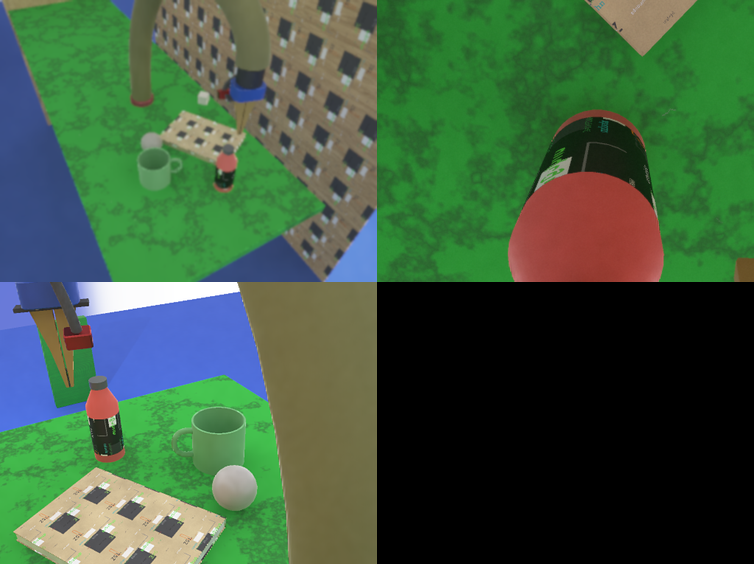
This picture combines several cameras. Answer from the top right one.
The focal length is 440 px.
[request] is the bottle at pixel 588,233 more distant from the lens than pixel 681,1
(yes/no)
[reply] no
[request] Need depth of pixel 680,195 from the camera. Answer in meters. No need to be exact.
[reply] 0.26
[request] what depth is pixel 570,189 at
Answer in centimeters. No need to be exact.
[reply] 15
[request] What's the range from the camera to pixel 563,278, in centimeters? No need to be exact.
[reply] 13
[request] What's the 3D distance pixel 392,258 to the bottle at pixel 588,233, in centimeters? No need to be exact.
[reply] 20
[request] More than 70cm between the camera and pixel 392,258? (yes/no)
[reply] no
